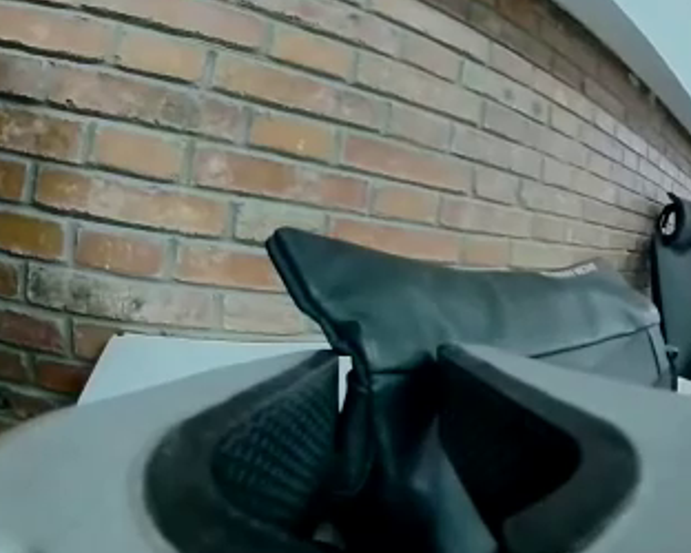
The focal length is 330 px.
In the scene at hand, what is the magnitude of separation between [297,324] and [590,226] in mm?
696

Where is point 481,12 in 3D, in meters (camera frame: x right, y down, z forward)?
(0.226, -0.441, 0.416)

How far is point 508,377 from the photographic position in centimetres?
7.8

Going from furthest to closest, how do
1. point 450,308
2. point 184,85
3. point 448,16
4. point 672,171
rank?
point 672,171, point 448,16, point 184,85, point 450,308

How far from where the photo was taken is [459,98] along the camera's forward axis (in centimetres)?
45.2

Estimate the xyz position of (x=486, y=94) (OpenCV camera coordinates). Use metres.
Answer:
(0.234, -0.299, 0.466)

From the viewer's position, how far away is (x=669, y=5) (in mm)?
408

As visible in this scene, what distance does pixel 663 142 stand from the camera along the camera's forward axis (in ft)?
2.49

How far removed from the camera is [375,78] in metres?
0.40

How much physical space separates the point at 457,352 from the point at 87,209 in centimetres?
41.5

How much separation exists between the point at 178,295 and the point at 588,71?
0.91m

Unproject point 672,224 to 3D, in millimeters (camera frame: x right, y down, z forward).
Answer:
(956, -97, 712)

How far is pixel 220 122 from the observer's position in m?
0.36

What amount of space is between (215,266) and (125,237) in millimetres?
111

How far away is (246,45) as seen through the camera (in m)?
0.33

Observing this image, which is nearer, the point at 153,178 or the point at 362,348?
the point at 362,348

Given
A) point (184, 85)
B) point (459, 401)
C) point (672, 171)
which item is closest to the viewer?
point (459, 401)

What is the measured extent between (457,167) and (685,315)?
3.139ft

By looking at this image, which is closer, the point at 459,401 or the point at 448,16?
the point at 459,401

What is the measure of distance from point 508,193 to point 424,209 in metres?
0.19

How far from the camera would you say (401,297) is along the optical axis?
11.3cm

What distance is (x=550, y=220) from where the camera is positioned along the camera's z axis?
0.60 metres

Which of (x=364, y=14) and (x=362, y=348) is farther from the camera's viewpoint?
(x=364, y=14)
